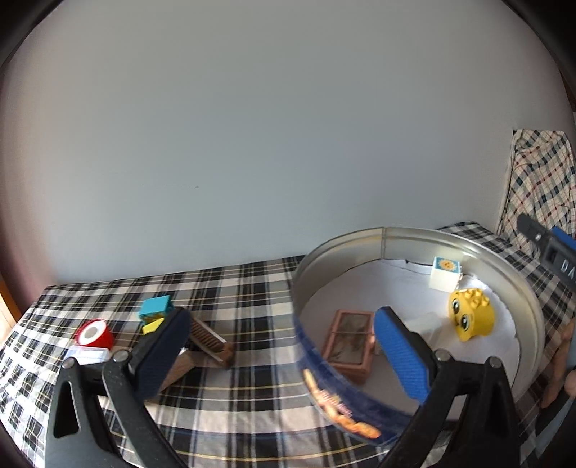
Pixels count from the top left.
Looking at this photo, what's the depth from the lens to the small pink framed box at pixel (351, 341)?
6.7 inches
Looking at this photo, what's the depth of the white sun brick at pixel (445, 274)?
8.6 inches
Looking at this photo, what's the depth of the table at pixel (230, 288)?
12.7 inches
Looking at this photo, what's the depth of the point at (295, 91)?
11.0 inches
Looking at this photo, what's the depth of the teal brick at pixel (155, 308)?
9.1 inches
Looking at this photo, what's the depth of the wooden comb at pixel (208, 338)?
8.0 inches
